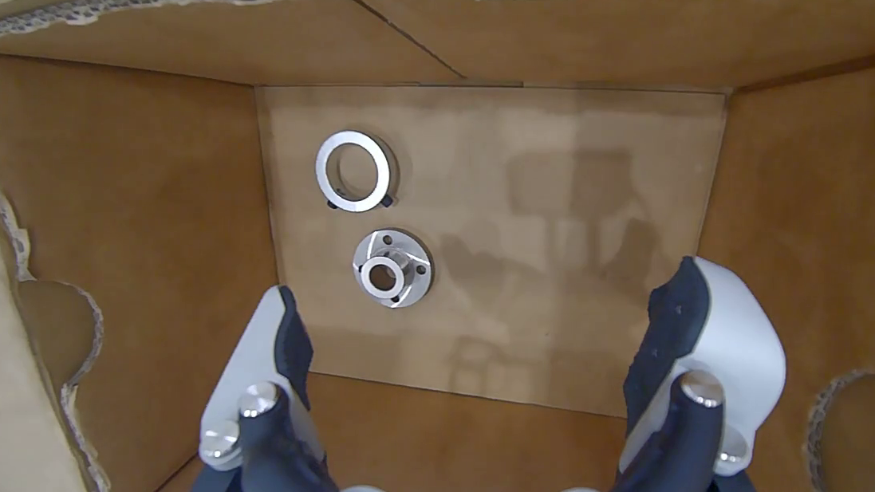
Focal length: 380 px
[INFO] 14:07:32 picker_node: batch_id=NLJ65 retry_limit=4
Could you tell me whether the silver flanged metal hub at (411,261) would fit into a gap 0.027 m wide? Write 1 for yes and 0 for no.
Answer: 0
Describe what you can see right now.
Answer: Two gripper fingers reach into an open cardboard box that holds a silver metal ring and a round flanged metal part with holes in it.
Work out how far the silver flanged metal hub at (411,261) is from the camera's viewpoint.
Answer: Roughly 0.255 m from the viewpoint.
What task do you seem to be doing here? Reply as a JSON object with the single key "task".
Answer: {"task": "reaching into a box, probably to pick up metal parts"}
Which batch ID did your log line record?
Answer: NLJ65
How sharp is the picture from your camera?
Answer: Slightly soft and grainy
